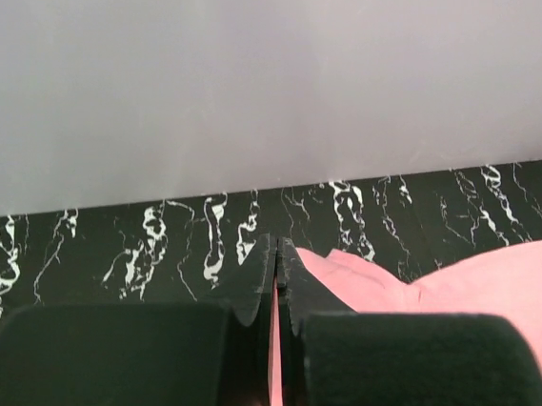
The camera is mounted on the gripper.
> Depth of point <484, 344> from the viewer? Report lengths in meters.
Close to 0.032m.
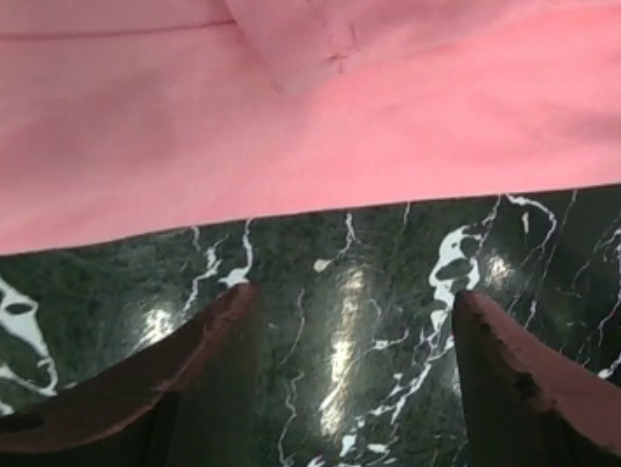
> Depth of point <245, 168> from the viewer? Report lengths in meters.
Close to 0.202m.
